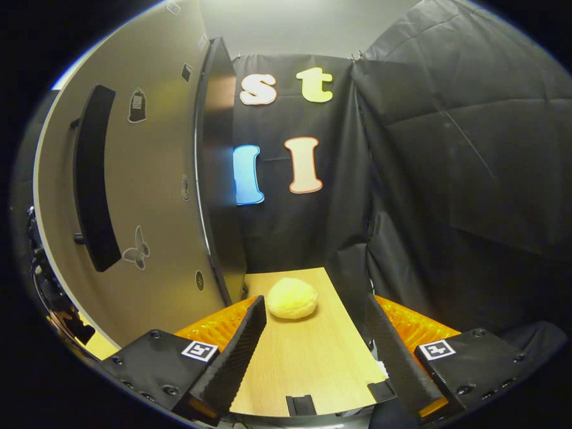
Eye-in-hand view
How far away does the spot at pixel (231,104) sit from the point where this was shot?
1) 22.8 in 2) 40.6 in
1)
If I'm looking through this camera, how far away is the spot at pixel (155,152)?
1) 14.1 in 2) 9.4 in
2)
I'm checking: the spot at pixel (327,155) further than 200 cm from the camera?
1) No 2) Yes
1)
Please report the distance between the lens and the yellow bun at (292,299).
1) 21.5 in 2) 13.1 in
1)
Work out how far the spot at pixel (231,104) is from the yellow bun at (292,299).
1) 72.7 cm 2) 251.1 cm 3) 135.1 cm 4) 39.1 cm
1)
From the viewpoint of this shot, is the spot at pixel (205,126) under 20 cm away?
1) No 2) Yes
1)
